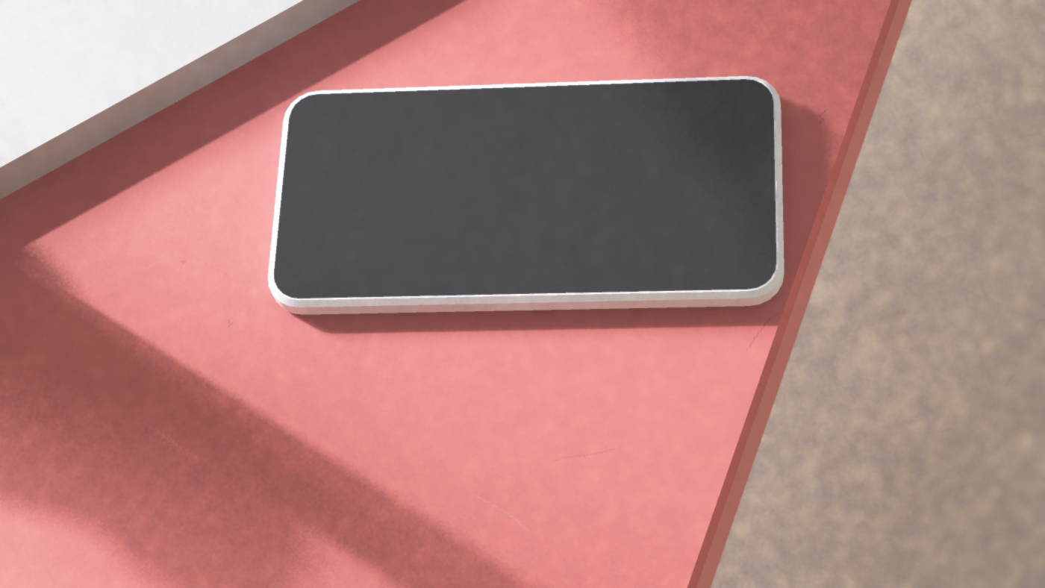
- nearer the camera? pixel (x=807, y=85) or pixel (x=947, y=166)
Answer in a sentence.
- For pixel (x=807, y=85) versus pixel (x=947, y=166), closer to the camera is pixel (x=807, y=85).
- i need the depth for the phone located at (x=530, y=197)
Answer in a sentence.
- From the lens, the phone located at (x=530, y=197) is about 21.6 inches away.
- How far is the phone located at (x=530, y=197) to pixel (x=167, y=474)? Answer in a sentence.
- The real-world distance between the phone located at (x=530, y=197) and pixel (x=167, y=474) is approximately 4.9 inches.
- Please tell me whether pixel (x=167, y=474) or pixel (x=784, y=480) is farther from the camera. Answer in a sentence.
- As for pixel (x=167, y=474) and pixel (x=784, y=480), the farther away is pixel (x=784, y=480).
